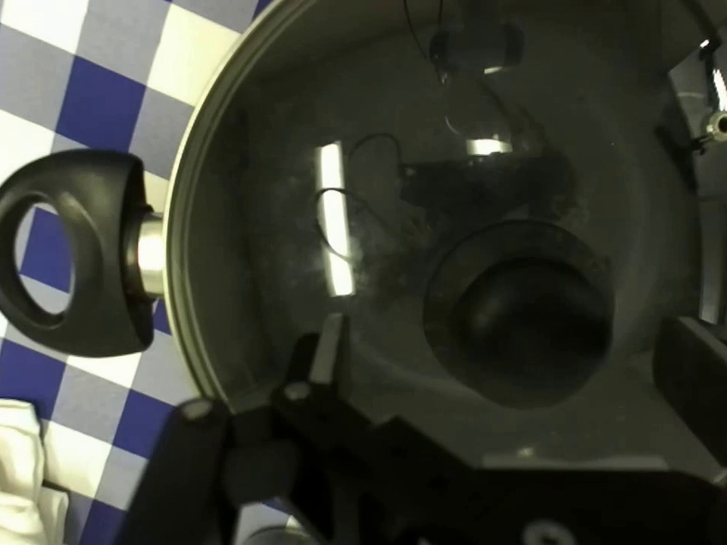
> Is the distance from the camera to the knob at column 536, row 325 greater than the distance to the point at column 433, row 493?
Yes
